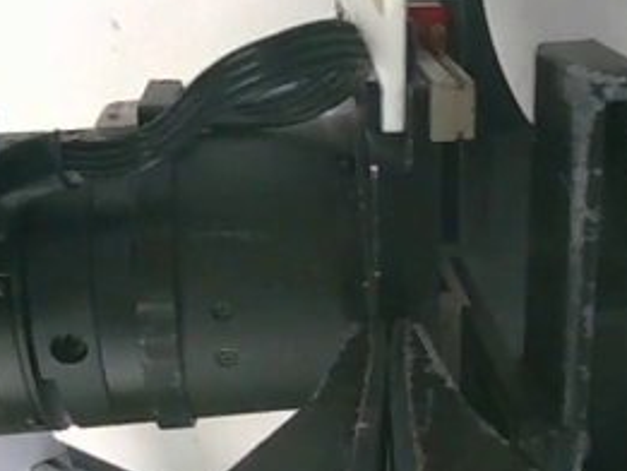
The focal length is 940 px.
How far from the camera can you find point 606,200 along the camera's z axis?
134mm

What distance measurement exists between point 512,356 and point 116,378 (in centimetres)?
7.0

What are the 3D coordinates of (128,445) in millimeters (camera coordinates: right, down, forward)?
(-120, 138, 628)

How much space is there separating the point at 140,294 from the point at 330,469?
0.267 feet

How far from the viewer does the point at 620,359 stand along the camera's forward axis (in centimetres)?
14.9

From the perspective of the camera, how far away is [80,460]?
727mm

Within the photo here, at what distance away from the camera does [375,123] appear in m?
0.144

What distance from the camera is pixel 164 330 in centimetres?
16.4

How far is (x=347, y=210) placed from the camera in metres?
0.162

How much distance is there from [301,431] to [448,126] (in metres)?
0.062

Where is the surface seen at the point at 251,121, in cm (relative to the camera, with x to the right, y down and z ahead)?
(-1.1, -2.0, 16.5)

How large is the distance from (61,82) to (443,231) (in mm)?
419

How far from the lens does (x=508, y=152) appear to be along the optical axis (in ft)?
0.555

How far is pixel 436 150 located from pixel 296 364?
0.158 ft

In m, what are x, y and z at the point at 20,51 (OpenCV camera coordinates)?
(-0.171, -0.108, 0.568)

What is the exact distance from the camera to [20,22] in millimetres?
556

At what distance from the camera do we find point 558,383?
0.436ft
